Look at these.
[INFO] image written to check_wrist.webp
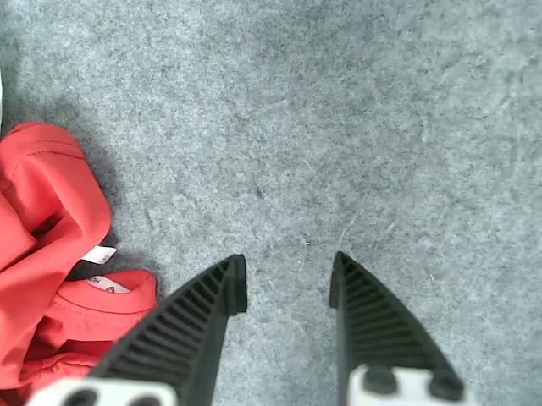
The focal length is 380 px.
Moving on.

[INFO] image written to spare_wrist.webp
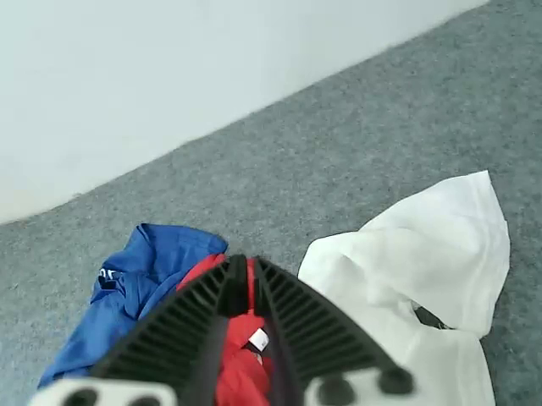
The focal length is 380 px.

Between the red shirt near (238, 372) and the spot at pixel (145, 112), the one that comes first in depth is the red shirt near (238, 372).
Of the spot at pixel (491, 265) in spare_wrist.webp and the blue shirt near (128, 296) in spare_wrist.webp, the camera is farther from the blue shirt near (128, 296) in spare_wrist.webp.
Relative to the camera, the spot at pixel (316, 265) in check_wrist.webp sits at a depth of 244 mm.
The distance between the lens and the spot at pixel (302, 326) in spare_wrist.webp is 97 mm.
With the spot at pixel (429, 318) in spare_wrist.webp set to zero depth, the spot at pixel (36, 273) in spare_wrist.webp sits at 190 mm.
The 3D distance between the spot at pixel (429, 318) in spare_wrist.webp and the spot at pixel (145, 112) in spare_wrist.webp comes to 421 mm.
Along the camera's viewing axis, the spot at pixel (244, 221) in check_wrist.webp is 240 mm out.
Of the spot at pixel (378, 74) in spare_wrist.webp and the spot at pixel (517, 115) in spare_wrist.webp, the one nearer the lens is the spot at pixel (517, 115) in spare_wrist.webp.
